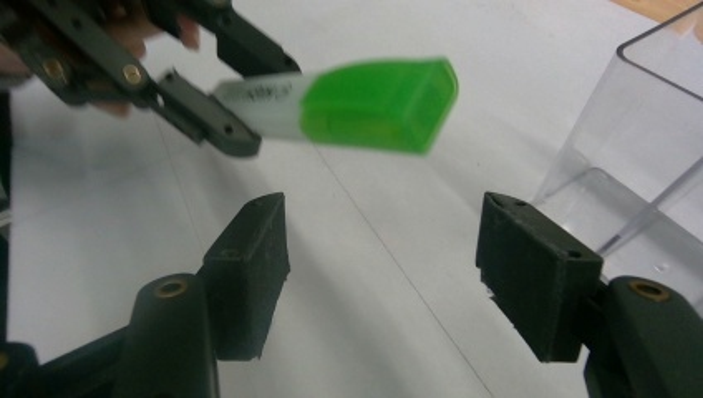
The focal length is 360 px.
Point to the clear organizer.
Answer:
[647, 150]

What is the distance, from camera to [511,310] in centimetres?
8.5

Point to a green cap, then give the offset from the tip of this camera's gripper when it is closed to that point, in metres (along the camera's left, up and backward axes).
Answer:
(377,103), offset (0.002, 0.031, 0.019)

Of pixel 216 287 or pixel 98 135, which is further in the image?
pixel 98 135

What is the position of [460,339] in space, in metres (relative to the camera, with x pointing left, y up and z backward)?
(-0.052, -0.067, -0.171)

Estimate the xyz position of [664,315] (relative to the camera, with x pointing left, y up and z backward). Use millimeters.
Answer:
(-51, -19, -58)

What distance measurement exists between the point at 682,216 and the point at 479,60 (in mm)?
169

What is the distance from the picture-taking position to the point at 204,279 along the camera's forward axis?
0.069 m

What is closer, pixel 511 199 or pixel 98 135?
pixel 511 199

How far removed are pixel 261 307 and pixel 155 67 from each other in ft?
1.042

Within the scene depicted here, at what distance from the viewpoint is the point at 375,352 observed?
17.1 cm

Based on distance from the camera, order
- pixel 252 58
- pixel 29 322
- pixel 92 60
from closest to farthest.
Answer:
pixel 92 60 → pixel 252 58 → pixel 29 322

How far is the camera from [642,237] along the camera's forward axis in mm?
188

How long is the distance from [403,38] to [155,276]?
0.263m

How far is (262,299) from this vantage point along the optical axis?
77 millimetres

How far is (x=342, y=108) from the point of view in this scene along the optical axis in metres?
0.098

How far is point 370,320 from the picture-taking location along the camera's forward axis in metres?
0.179

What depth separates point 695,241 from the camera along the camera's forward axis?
184 millimetres

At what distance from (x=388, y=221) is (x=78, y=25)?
0.529 feet
